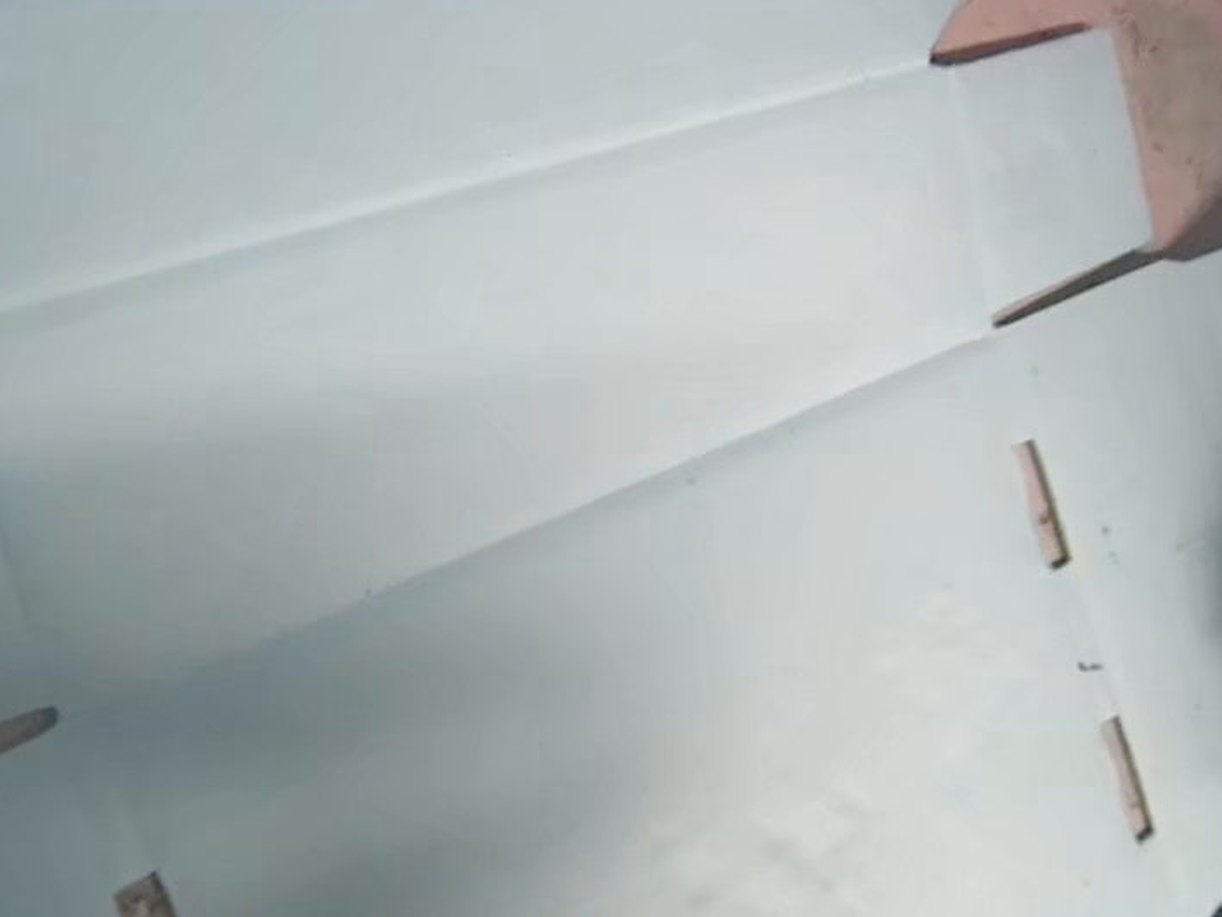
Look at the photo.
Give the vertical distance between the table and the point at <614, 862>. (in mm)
0
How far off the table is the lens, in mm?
136
